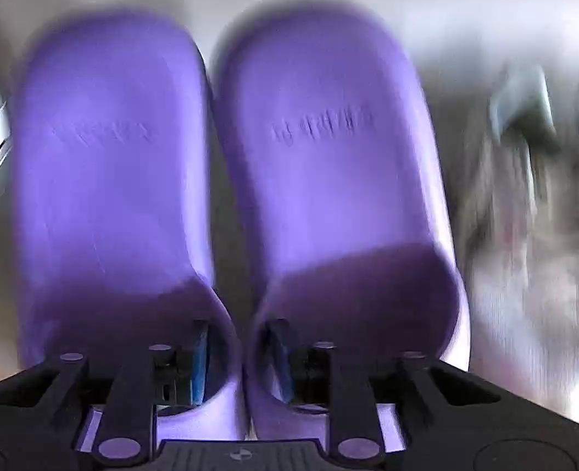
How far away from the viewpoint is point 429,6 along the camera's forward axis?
0.364 m

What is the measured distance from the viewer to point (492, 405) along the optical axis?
6.7 centimetres

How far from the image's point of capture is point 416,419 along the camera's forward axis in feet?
0.234

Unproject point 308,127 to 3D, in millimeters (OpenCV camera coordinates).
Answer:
(7, -37, 135)

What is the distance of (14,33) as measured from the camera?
413mm

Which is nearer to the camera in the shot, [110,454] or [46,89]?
[110,454]

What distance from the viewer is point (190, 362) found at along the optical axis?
9.5 centimetres

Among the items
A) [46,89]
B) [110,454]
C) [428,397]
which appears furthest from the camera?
[46,89]

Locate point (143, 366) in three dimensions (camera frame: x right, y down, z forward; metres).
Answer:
(-0.031, 0.029, 0.080)

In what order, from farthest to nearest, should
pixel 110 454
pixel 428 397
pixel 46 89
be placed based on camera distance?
pixel 46 89, pixel 428 397, pixel 110 454

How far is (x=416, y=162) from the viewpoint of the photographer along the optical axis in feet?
0.449

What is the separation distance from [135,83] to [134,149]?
2.4 centimetres

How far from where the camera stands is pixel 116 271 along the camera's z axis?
13.1cm

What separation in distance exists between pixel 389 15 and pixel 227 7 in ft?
0.587

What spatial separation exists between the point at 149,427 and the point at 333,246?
93 millimetres

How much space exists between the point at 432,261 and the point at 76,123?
5.31 inches

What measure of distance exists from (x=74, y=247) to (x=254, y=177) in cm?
6.9

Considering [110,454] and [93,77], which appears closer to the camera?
[110,454]

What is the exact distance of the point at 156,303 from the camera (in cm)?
13.3

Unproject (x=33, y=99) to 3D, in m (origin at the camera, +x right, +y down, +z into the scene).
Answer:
(-0.091, -0.050, 0.119)

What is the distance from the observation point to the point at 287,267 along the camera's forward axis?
140 mm
